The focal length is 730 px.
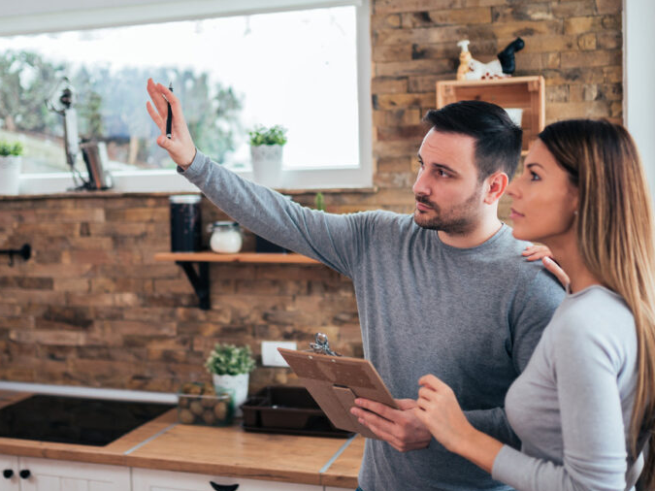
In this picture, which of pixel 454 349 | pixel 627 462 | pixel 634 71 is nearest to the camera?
pixel 627 462

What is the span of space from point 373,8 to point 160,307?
1.38m

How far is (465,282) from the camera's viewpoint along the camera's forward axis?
5.10 ft

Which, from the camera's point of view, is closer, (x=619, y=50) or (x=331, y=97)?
(x=619, y=50)

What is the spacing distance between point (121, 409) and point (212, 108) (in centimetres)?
123

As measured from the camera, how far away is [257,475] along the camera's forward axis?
2163 millimetres

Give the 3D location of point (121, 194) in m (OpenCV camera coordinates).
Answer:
(-0.81, -0.20, 2.86)

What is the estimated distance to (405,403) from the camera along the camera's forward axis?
4.73 ft

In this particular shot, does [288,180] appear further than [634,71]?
Yes

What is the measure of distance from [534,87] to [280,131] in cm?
90

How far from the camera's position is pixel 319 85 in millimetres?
2795

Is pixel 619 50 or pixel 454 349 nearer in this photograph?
pixel 454 349

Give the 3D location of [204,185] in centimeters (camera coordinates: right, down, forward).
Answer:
(-27, -13, 160)

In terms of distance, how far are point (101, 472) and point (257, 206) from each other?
3.96 ft

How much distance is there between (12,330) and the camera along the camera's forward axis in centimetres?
307

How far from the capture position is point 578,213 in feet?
3.88

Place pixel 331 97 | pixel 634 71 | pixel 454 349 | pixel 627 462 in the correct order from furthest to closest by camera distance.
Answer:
pixel 331 97, pixel 634 71, pixel 454 349, pixel 627 462

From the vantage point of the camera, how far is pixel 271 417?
2.48 m

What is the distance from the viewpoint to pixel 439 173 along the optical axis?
1.57 m

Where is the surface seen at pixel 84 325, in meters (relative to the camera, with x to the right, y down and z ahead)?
(-1.00, 0.33, 2.97)

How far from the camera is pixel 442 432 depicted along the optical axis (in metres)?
1.29

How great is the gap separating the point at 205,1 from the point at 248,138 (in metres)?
0.53

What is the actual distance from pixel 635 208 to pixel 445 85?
125cm
